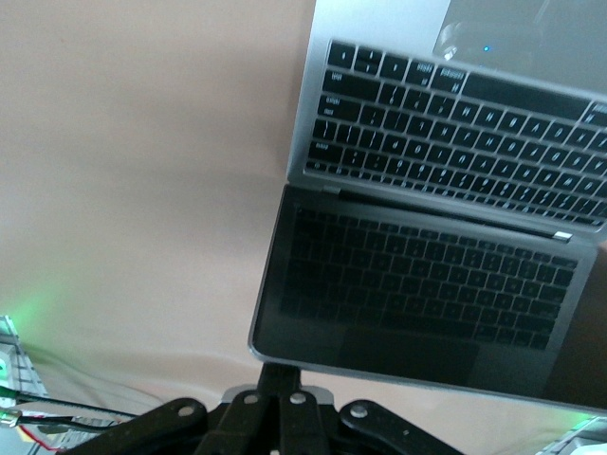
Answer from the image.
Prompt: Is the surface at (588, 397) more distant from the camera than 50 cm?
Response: no

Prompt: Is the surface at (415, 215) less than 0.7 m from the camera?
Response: yes

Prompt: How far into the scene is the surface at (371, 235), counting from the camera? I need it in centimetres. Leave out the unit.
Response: 29.1

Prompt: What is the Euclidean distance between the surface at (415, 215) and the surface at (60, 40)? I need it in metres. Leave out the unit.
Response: 0.308

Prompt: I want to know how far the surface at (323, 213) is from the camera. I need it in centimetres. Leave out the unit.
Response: 29.9

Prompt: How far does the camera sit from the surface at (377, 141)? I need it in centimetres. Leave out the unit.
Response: 29.1

